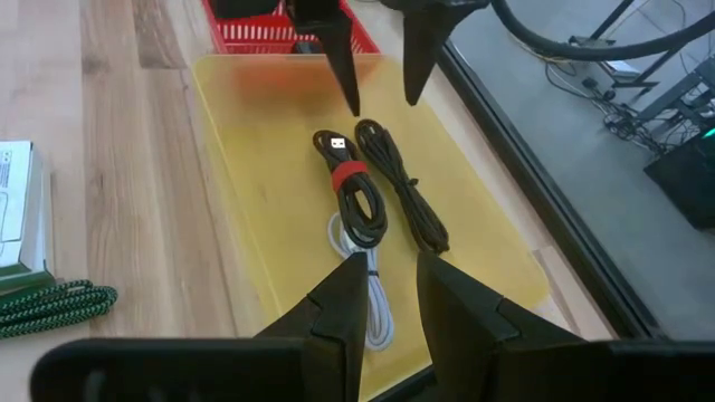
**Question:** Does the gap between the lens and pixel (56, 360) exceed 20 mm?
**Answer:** yep

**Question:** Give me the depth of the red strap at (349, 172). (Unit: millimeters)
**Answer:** 290

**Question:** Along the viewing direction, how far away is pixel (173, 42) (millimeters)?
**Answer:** 359

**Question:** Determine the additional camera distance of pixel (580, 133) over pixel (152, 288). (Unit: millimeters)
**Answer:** 2059

